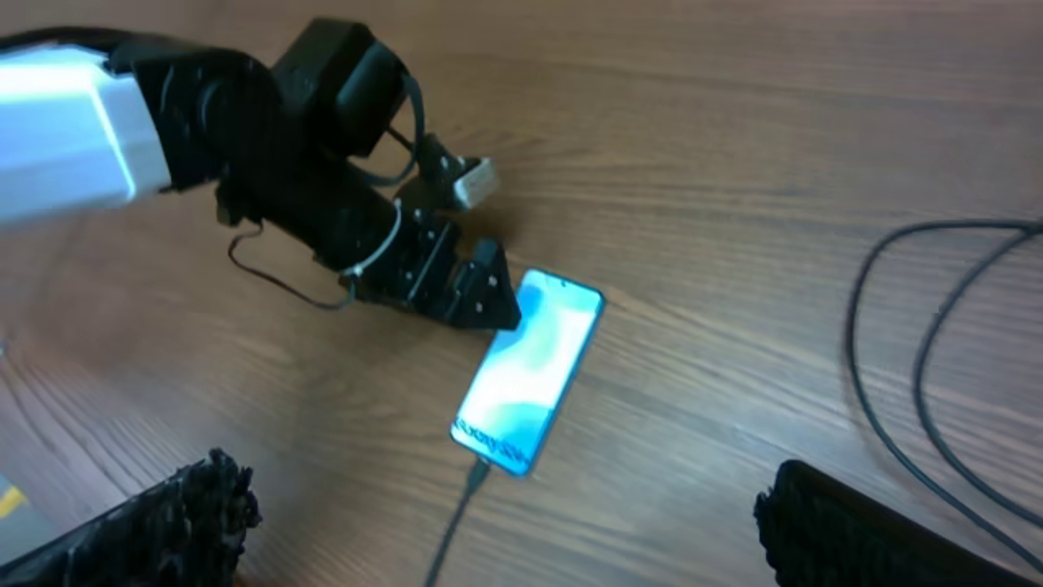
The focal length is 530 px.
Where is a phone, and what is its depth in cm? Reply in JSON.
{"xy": [515, 393], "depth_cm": 42.2}
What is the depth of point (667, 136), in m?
0.463
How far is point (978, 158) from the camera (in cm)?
37.3
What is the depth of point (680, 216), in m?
0.434
